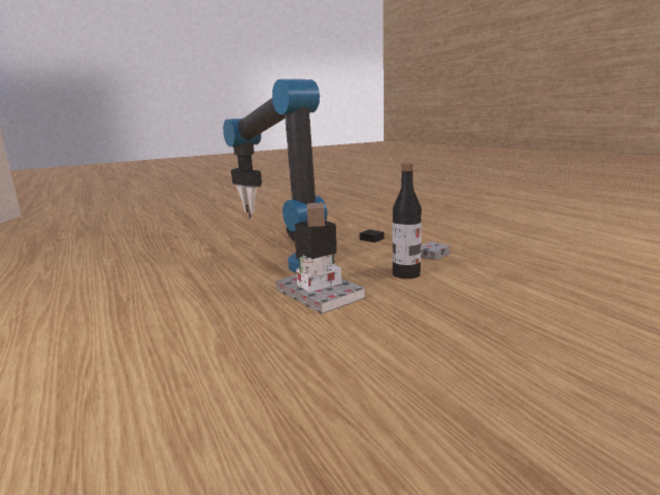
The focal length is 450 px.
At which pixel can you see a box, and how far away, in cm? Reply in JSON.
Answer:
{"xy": [316, 239], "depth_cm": 103.8}

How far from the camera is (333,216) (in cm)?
196.1

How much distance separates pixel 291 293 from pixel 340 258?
32.7cm

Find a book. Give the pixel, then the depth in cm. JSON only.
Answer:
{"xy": [321, 296], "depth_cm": 104.0}

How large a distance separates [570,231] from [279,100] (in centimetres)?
110.6

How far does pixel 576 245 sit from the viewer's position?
1.41 meters

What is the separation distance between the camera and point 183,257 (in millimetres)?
1469

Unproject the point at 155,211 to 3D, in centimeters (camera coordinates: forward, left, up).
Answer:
(221.6, 86.7, 17.6)

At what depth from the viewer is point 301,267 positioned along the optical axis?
1065 mm

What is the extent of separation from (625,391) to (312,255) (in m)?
0.64

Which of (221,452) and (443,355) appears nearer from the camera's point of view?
(221,452)

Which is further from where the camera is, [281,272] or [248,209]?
[248,209]

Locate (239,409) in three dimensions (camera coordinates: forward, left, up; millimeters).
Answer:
(692, 140, -252)

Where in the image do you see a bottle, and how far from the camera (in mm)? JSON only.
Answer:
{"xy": [406, 228], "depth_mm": 1155}

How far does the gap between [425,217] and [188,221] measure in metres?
1.03

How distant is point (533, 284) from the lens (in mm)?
1126

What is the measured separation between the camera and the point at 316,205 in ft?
3.45

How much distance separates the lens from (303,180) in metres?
1.21

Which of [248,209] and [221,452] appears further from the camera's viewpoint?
[248,209]

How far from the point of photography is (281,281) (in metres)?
1.15
